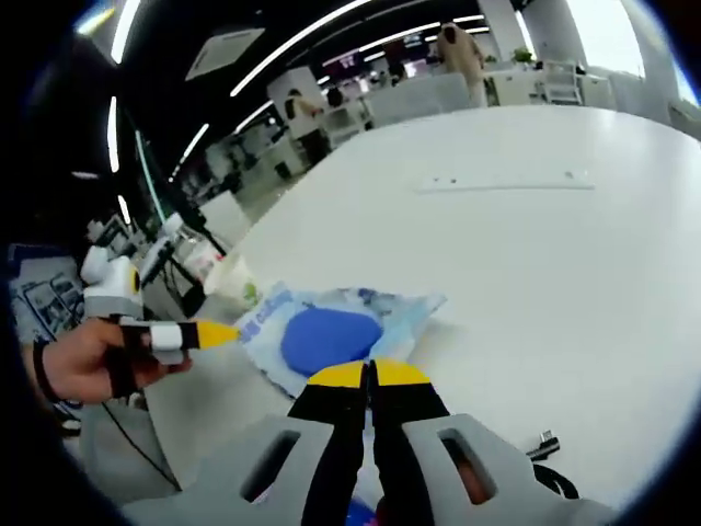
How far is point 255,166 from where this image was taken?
4.148 m

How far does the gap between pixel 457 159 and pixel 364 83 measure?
3402 millimetres

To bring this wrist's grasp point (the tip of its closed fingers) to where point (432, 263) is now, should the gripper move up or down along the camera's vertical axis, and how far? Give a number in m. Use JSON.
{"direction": "up", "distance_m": 0.049}

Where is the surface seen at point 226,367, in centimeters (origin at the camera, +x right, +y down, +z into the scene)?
(-17.4, 14.3, 24.0)

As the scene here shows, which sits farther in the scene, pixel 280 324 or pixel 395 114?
pixel 395 114

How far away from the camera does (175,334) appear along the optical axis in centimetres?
15.0

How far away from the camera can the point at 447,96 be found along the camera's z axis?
720mm

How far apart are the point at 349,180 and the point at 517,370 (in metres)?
0.486

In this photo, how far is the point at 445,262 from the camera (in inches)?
8.93

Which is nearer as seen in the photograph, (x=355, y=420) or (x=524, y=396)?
(x=355, y=420)

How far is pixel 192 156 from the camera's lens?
11.782 feet

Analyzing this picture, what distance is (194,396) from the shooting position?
0.220m

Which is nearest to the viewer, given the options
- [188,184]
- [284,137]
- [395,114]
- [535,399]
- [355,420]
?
[355,420]

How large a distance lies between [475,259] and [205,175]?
527.8 cm

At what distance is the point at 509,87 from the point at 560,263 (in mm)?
3019

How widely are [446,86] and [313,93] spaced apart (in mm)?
3503

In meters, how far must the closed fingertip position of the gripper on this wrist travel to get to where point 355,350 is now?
0.045

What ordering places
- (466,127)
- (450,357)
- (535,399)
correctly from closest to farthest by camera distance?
1. (535,399)
2. (450,357)
3. (466,127)

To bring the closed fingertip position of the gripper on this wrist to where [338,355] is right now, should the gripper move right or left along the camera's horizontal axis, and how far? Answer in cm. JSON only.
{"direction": "left", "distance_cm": 2.8}

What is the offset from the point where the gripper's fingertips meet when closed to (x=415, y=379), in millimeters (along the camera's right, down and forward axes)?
(11, -7, -45)

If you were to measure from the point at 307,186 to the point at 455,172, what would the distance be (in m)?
0.419

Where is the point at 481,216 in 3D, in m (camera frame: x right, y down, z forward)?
(0.145, -0.050, 0.251)

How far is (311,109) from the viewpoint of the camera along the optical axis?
2723mm

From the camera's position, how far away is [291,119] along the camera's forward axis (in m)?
2.820

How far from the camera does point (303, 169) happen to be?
148.93 inches

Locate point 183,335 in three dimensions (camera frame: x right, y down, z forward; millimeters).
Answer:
(-160, 71, 157)

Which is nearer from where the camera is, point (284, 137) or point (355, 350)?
point (355, 350)
